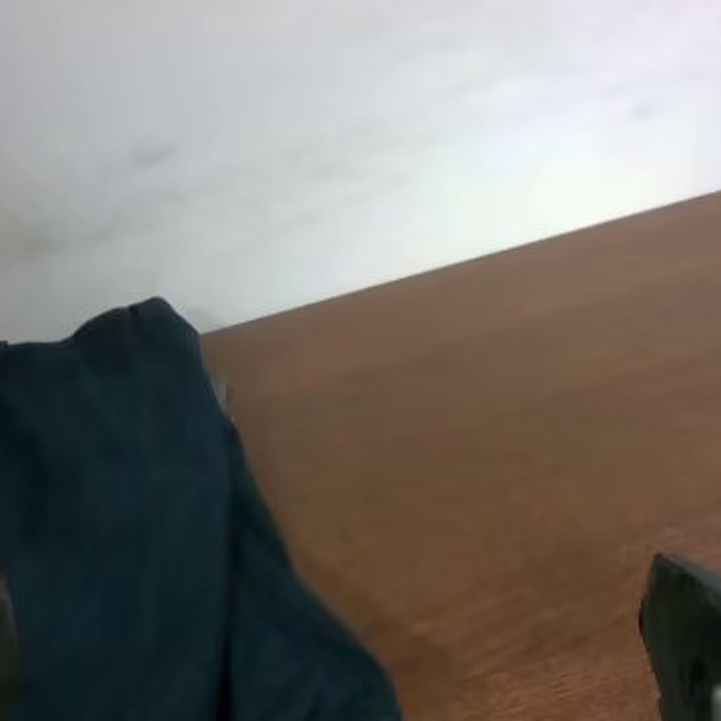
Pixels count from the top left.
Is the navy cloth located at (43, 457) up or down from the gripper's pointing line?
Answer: Down.
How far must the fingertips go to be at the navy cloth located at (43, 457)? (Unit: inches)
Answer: 12.8 in.
